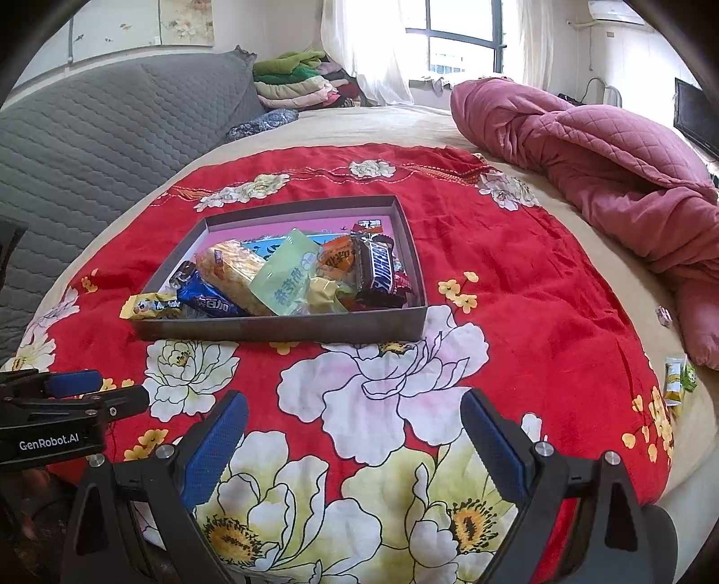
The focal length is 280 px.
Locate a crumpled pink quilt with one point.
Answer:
[606,166]

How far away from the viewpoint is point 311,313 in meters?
0.22

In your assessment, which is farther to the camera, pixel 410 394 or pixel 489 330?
pixel 489 330

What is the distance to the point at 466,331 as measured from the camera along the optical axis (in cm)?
21.3

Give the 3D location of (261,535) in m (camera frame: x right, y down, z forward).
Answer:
(-0.057, 0.133, 0.119)

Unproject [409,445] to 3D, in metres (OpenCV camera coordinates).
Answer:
(0.033, 0.081, 0.156)

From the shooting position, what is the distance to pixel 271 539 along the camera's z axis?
0.12 metres

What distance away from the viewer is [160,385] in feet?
0.66

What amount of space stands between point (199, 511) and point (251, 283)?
175 millimetres

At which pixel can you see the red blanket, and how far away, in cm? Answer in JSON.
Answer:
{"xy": [516, 279], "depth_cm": 27.9}

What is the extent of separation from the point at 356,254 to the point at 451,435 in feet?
0.51

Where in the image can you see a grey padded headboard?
(98,135)

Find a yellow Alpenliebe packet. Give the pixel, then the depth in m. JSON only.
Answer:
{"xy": [150, 305], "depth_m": 0.216}

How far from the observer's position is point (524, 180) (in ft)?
1.70

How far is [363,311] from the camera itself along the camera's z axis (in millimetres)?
213

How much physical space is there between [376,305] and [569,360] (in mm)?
177

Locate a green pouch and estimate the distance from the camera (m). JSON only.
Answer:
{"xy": [282, 279], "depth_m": 0.223}

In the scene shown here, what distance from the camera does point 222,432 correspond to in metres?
0.09

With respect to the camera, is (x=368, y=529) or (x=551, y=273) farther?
(x=551, y=273)

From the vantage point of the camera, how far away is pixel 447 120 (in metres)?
1.01

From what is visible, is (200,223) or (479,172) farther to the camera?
(479,172)

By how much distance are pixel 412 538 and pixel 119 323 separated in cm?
36.7

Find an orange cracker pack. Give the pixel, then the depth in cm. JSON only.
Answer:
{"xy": [234, 269], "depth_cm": 21.5}
